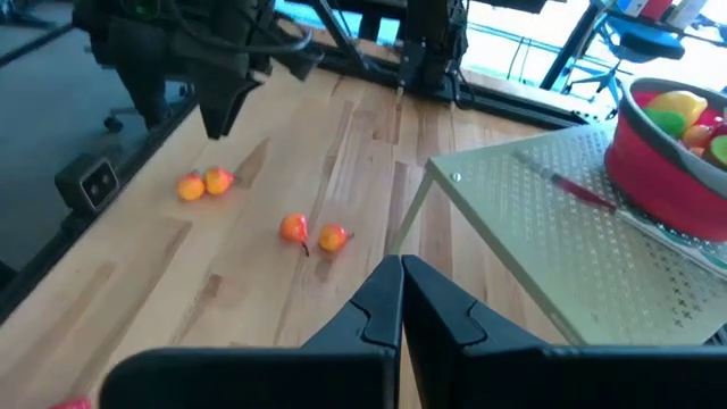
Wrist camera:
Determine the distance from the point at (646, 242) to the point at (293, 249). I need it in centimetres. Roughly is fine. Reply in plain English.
distance from the point at (646, 242) to the point at (293, 249) is roughly 35 centimetres
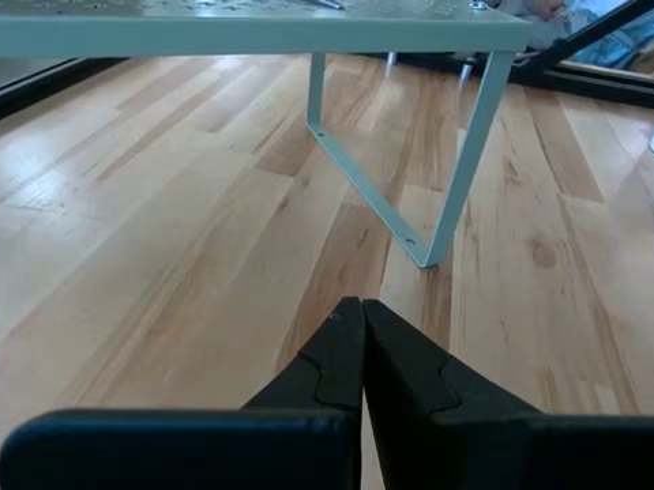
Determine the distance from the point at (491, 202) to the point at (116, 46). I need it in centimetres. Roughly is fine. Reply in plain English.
distance from the point at (491, 202) to the point at (116, 46) is roughly 31 centimetres
